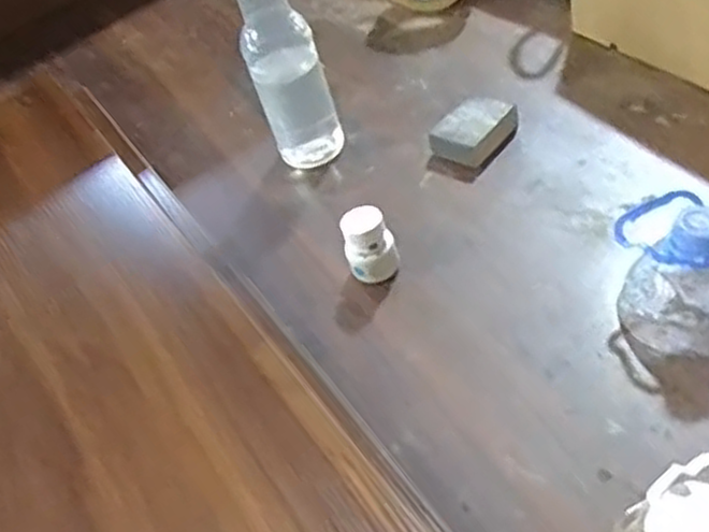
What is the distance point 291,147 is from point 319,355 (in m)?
0.24

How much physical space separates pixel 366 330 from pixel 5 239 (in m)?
0.39

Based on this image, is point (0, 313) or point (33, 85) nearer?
point (0, 313)

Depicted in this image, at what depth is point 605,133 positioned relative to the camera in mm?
692

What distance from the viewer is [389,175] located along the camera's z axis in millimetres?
729

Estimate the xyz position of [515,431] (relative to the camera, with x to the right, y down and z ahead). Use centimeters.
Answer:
(10.7, 11.0, 53.9)

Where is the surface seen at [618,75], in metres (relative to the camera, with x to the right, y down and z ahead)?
(0.246, -0.178, 0.744)

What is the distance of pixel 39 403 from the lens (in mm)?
629

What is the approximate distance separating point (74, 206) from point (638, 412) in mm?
550

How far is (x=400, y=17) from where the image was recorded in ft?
2.97

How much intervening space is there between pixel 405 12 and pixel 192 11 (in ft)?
0.95

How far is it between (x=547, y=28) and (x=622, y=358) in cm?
40.1

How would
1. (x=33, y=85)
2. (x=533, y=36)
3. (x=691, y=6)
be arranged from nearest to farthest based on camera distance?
(x=691, y=6) → (x=533, y=36) → (x=33, y=85)

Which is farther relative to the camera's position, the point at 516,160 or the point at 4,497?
the point at 516,160

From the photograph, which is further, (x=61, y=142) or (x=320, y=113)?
(x=61, y=142)

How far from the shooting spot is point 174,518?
0.54 meters

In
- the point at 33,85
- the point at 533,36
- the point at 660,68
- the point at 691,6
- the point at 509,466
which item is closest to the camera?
the point at 509,466

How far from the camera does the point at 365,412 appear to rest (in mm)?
577

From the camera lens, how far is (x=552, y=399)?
54.6cm

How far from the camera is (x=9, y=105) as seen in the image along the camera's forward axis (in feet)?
3.15

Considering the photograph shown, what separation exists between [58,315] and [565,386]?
0.44 meters

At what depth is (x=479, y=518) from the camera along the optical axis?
50.2 cm

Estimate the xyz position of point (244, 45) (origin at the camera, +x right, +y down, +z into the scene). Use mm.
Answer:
(-94, -190, 690)
